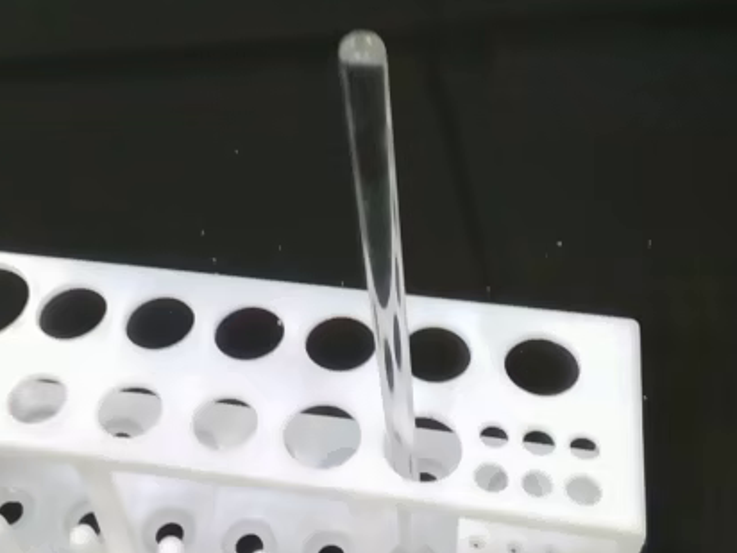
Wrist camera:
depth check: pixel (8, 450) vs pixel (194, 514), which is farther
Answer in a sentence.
I think pixel (194, 514).

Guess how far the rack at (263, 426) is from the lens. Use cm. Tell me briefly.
31.3 cm or so.

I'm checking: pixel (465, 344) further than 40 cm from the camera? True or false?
false

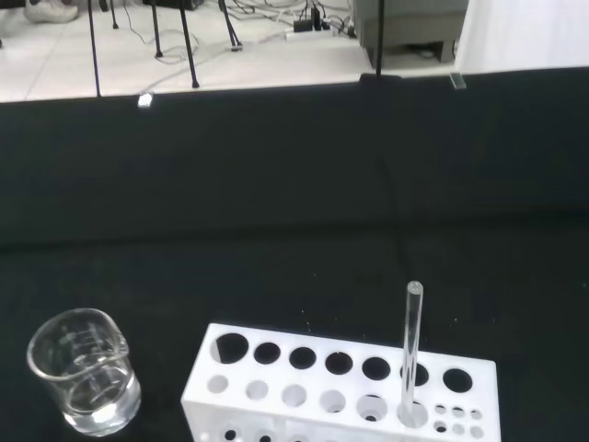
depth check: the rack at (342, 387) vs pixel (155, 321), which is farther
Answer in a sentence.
I think pixel (155, 321).

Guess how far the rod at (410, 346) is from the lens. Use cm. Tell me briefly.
31.7 cm or so.

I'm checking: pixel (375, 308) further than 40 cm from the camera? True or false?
true

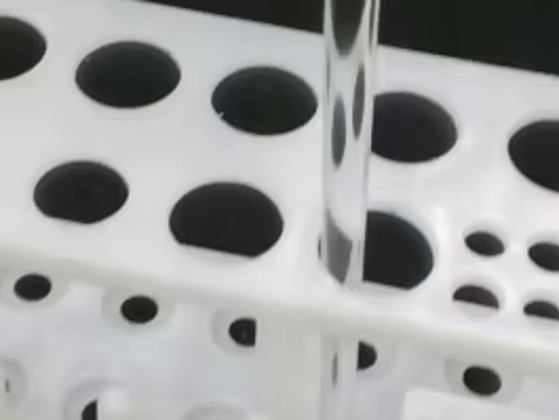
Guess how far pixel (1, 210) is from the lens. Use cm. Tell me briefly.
23.7 cm or so.

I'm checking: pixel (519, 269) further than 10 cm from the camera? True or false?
true

